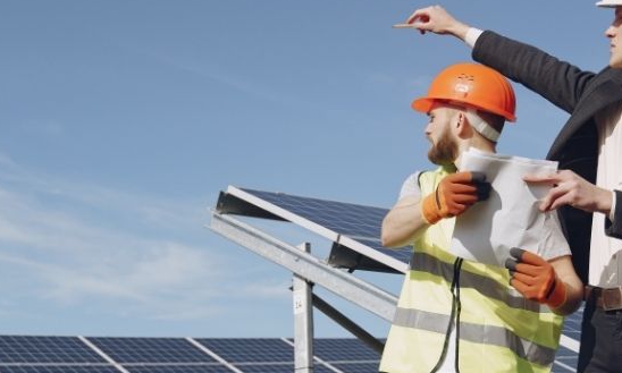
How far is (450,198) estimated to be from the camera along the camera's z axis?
332 cm

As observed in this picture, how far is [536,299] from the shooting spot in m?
3.37

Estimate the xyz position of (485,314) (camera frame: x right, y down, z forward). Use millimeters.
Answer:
(552, 407, 3694)

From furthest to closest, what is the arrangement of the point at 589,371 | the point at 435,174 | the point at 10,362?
the point at 10,362, the point at 435,174, the point at 589,371

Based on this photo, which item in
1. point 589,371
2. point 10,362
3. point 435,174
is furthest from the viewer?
point 10,362

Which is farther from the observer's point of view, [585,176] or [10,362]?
[10,362]

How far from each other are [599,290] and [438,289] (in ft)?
1.94

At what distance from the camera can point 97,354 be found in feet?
45.4

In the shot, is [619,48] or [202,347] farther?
[202,347]

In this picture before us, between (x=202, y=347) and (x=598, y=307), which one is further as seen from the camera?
(x=202, y=347)

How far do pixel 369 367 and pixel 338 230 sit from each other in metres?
9.53

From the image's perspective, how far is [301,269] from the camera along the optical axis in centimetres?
624

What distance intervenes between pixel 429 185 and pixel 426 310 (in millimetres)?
426

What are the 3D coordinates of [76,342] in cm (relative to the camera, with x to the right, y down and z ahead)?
(-286, 191, 1410)

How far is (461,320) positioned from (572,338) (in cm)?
233

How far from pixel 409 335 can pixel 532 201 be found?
631 mm

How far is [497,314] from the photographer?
3711 mm

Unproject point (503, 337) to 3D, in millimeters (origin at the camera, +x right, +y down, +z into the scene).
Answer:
(606, 476, 3670)

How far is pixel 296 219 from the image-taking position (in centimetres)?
644

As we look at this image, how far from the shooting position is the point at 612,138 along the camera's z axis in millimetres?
3518

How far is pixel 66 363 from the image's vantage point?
43.2 feet

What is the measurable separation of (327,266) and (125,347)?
8737 mm

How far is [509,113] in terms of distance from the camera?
3.78m
